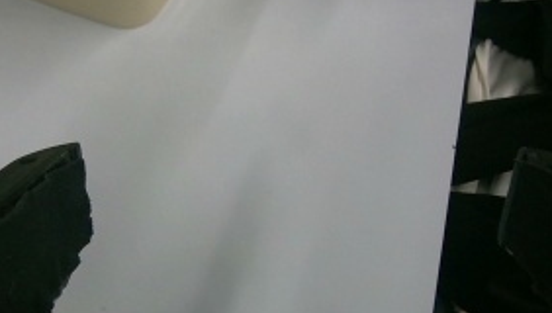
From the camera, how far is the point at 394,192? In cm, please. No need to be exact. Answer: approximately 28 cm
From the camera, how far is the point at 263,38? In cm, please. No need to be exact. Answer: approximately 32 cm
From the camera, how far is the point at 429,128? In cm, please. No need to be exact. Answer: approximately 31 cm
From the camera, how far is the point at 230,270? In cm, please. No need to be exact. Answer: approximately 25 cm
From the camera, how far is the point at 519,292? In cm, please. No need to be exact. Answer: approximately 26 cm
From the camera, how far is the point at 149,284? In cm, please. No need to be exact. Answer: approximately 24 cm
